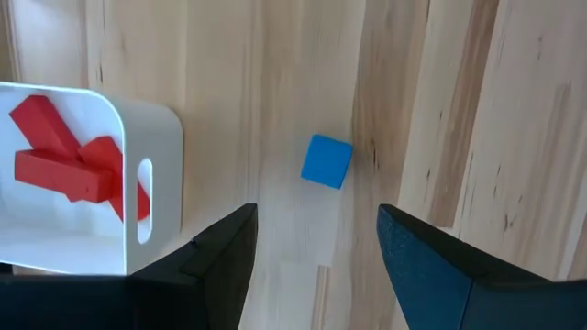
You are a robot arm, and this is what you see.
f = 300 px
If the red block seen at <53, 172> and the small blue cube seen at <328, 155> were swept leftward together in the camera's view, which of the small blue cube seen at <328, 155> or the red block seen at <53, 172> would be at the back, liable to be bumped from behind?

the small blue cube

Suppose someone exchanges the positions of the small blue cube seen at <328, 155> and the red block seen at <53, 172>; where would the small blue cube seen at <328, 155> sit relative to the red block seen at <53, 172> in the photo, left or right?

left

